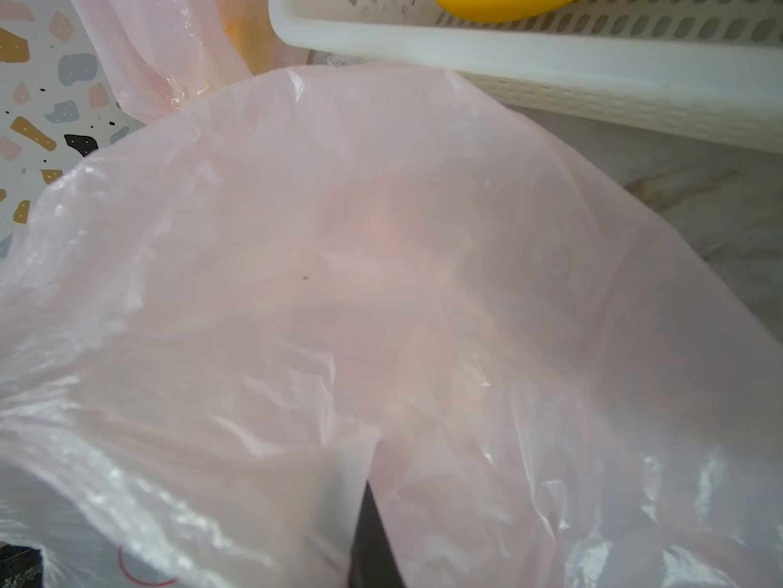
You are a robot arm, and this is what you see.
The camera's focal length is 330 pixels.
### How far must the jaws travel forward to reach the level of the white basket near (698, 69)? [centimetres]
4.3

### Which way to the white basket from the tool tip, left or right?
right

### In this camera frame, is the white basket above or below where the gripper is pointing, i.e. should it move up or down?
up

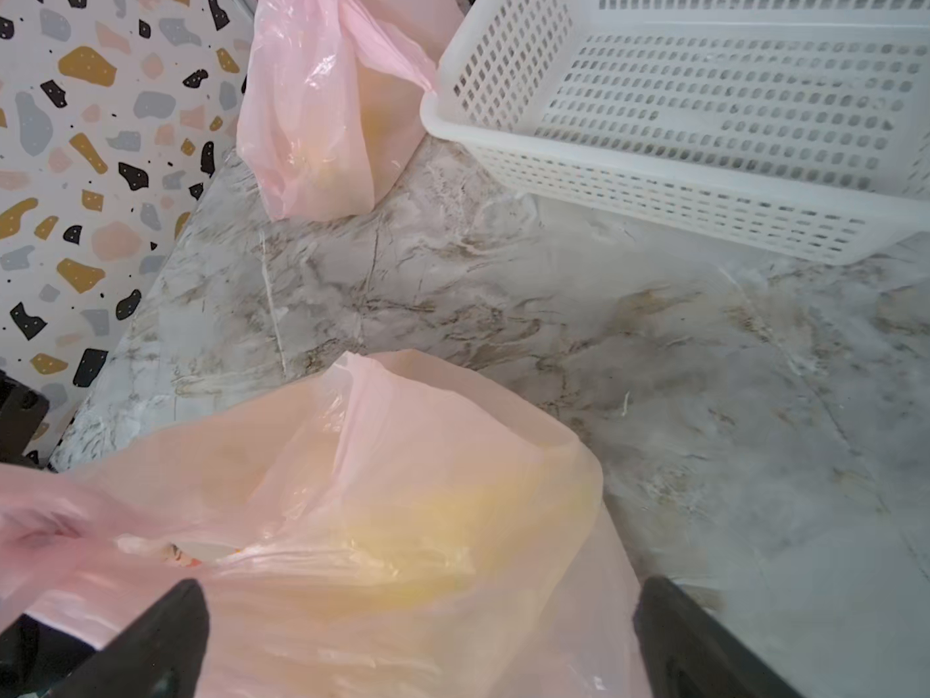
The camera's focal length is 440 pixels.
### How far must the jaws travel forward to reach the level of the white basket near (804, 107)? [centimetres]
31.7

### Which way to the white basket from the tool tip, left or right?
right

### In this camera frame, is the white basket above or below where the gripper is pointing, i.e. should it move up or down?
up

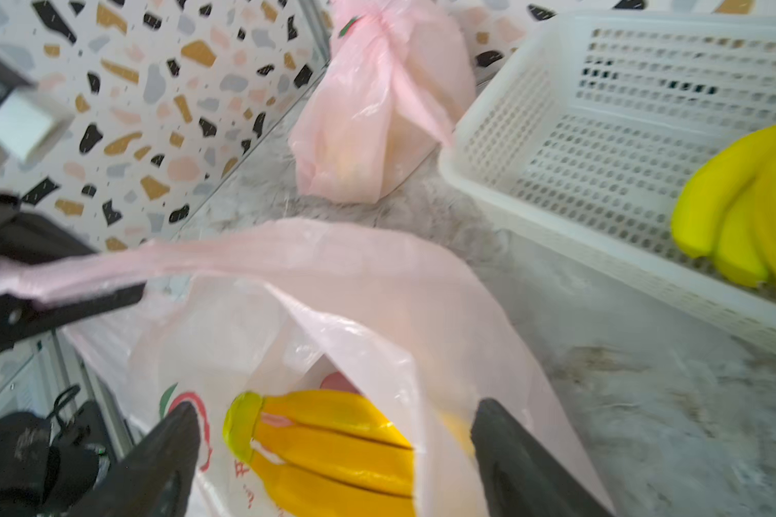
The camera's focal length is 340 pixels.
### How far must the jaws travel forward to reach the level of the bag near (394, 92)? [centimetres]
31.8

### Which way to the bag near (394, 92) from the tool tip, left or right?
right

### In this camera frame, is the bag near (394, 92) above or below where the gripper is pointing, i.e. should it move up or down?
up

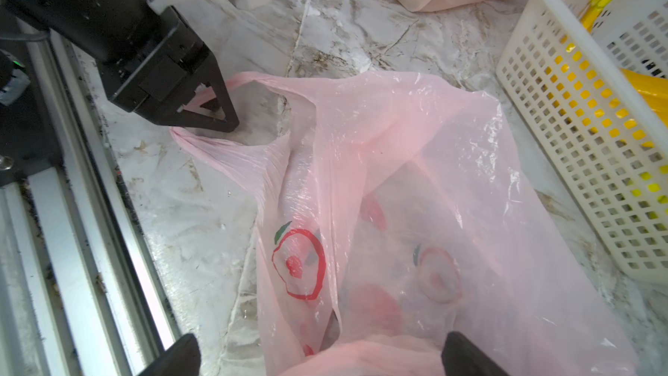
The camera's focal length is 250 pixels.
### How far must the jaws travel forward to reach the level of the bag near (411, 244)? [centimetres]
14.3

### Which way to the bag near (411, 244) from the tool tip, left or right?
right

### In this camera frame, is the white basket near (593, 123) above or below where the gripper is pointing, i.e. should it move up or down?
up

